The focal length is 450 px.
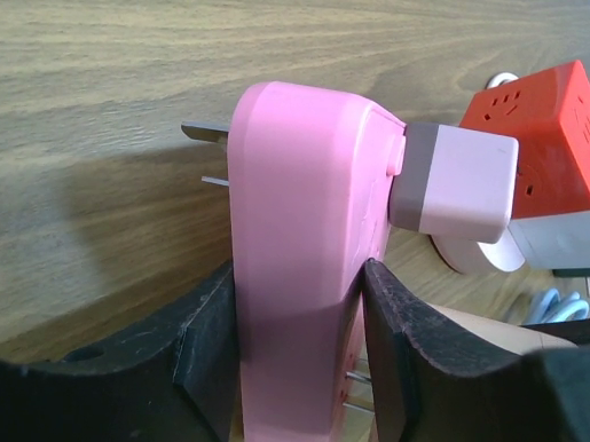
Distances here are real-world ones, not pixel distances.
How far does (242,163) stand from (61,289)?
0.074 meters

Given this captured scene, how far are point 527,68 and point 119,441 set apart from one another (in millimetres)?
454

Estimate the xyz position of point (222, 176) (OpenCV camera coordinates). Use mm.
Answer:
(-28, -18, 181)

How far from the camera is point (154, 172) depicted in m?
0.163

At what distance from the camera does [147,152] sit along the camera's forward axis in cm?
16.2

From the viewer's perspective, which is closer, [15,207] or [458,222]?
[15,207]

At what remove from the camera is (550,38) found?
0.459 m

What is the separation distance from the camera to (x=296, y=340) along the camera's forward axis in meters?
0.129

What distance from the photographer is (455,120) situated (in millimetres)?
305

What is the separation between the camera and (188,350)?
87 millimetres

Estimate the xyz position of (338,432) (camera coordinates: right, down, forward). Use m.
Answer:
(0.015, 0.073, 0.155)

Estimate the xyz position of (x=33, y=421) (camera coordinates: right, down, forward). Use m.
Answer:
(-0.027, 0.021, 0.048)

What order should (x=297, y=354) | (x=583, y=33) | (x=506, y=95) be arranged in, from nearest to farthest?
1. (x=297, y=354)
2. (x=506, y=95)
3. (x=583, y=33)

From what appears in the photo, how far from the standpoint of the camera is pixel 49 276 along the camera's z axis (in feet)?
0.452

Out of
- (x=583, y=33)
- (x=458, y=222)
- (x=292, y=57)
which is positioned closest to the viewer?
(x=458, y=222)

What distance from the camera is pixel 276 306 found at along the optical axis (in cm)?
12.5

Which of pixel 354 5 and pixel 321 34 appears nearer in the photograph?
pixel 321 34

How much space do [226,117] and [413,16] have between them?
171mm

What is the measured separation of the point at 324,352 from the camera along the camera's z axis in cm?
12.8

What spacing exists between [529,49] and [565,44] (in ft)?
0.387

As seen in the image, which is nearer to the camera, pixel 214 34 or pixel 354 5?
pixel 214 34

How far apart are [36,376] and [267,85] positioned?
0.283ft

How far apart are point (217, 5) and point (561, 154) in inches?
6.74
